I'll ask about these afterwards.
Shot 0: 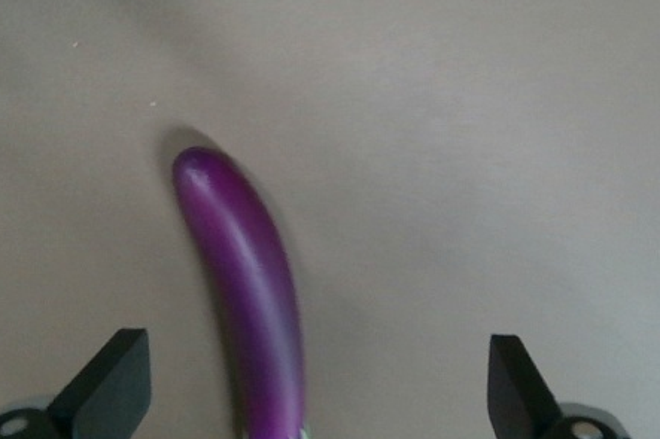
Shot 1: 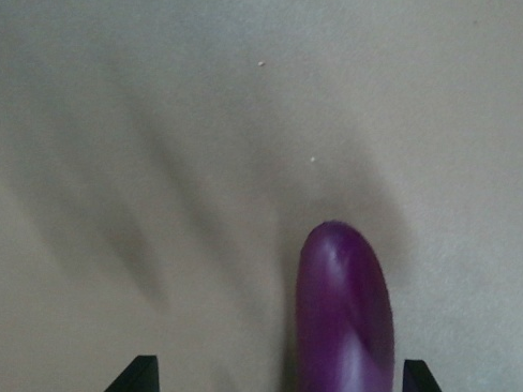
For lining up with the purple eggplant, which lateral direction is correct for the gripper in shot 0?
Left.
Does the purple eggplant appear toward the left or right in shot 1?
Right.
